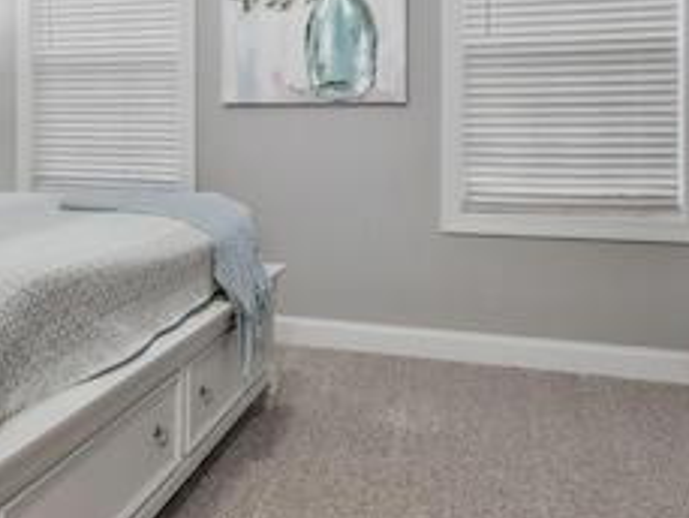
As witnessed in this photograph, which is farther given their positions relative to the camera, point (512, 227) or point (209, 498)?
point (512, 227)

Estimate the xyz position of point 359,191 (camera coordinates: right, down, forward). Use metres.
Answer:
(0.04, -0.32, 4.09)

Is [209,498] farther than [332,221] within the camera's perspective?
No

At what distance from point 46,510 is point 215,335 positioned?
980 mm

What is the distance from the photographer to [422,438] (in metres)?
3.11

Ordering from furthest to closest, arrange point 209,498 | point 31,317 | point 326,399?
point 326,399, point 209,498, point 31,317

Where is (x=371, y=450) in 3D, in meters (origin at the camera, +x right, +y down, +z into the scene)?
(0.05, 0.59, 2.96)

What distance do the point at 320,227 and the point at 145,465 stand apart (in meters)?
2.19

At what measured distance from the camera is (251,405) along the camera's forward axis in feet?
10.1

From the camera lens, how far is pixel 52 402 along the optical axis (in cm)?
164

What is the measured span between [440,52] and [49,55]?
1969 millimetres

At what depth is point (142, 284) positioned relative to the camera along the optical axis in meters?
2.08

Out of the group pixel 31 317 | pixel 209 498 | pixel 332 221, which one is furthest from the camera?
pixel 332 221

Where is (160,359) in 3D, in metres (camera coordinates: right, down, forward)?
(-0.45, 0.24, 2.09)

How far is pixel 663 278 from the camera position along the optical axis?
3949mm

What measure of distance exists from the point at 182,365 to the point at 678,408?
2097mm

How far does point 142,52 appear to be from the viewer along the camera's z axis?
417 centimetres

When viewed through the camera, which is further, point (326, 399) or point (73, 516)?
point (326, 399)

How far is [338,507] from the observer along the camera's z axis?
2.51 metres

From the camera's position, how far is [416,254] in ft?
13.4

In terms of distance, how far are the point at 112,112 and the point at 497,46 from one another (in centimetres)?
186

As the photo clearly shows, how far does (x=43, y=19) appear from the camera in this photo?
13.8 ft

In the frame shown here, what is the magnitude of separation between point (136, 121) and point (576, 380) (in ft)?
7.44
